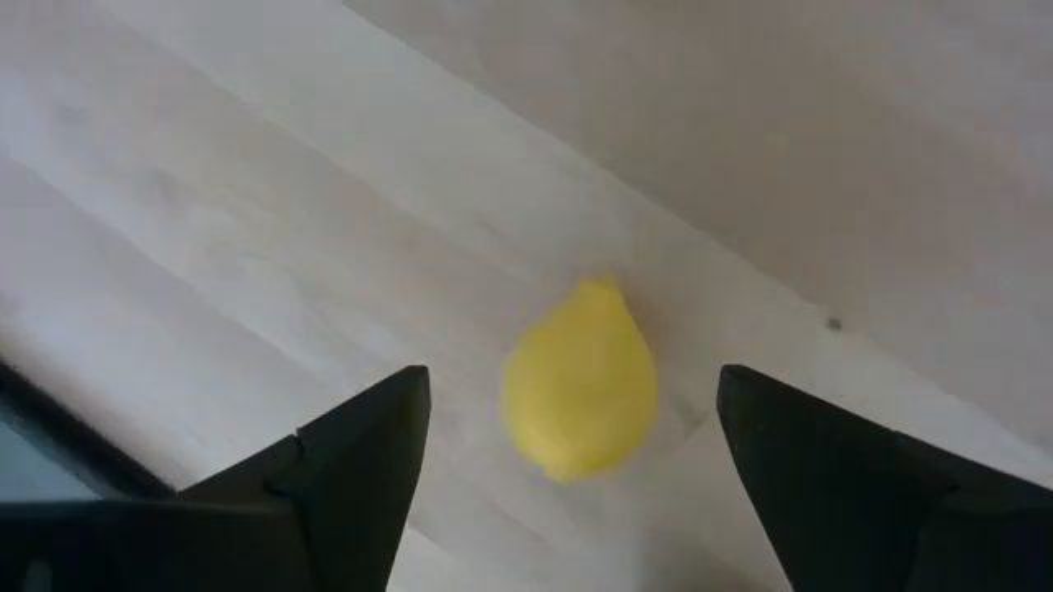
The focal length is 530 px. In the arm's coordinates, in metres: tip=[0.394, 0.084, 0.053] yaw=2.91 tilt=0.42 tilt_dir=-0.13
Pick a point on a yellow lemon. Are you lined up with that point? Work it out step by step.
Yellow lemon: at (579, 382)
Where the gripper would land: (623, 327)
Offset right in the picture ≈ -0.007 m
Offset up in the picture ≈ -0.010 m
Picture right, in the arm's axes = (cos(yaw), sin(yaw)) = (cos(2.91), sin(2.91)) = (-0.973, 0.230)
Picture up, in the arm's axes = (-sin(yaw), cos(yaw)) = (-0.230, -0.973)
Move = offset right × picture right + offset up × picture up = -0.007 × (-0.973, 0.230) + (-0.010) × (-0.230, -0.973) = (0.009, 0.008) m
Goal = tip + move = (0.394, 0.084) + (0.009, 0.008) = (0.403, 0.092) m
Distance to move = √(0.009² + 0.008²) = 0.012 m
Lined up (within 0.02 m)? 0.012 < 0.02, so yes
